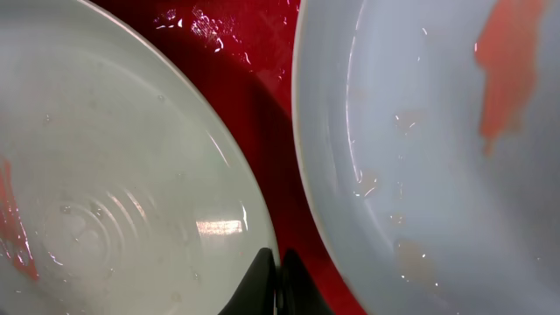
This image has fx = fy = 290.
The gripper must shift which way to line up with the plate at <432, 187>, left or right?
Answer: Right
